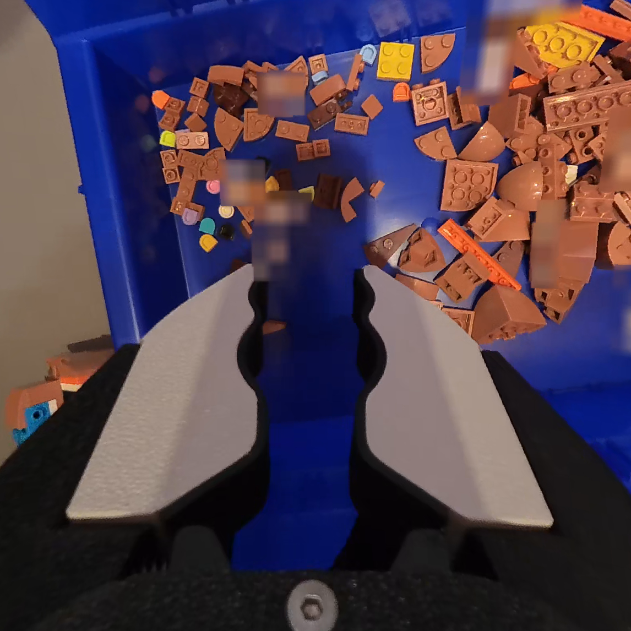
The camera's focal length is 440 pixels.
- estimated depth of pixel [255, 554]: 0.152 metres
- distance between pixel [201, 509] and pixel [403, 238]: 0.177 metres
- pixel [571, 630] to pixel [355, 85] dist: 0.214 metres
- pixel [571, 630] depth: 0.051 metres
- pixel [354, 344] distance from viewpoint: 0.230 metres
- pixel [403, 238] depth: 0.219 metres
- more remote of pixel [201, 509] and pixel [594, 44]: pixel [594, 44]
